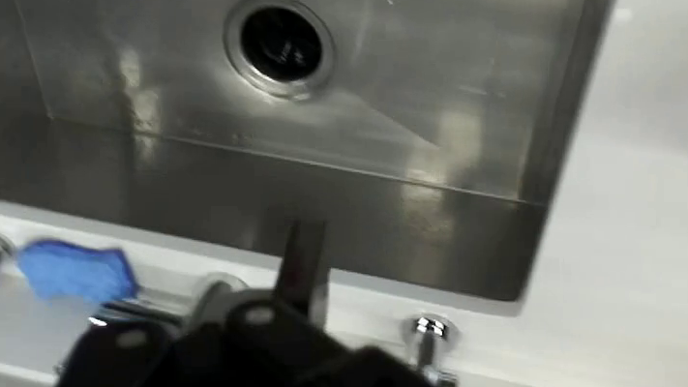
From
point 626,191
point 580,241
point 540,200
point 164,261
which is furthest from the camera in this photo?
point 164,261

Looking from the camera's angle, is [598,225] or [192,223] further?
[192,223]

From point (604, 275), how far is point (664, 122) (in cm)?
15.6

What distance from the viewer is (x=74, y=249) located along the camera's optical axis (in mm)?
742

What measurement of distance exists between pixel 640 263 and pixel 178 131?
0.496 meters

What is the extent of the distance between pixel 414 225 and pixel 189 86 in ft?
0.907

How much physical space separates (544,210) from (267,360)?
1.740 feet

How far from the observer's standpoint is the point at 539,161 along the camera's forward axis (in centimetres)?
64.4

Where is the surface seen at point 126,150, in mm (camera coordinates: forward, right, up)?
(804, -241, 48)

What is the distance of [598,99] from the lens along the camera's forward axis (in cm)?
47.0

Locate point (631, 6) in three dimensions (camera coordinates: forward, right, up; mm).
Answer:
(422, 176, 115)

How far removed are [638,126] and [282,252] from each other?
1.159 feet

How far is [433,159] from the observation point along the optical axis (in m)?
0.720

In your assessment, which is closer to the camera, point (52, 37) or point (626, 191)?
point (626, 191)

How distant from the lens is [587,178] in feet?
1.684

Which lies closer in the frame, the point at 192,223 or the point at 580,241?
the point at 580,241

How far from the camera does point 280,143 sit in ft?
2.515

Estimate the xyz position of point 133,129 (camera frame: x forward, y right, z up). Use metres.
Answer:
(0.808, -0.235, 0.073)

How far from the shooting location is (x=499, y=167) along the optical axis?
0.702 metres

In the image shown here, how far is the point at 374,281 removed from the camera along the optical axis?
2.163 ft

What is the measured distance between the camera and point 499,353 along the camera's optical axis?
2.202 ft

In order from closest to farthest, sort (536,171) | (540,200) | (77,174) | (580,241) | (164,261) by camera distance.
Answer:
(580,241), (540,200), (536,171), (164,261), (77,174)

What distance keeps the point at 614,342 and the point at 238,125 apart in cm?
43.3
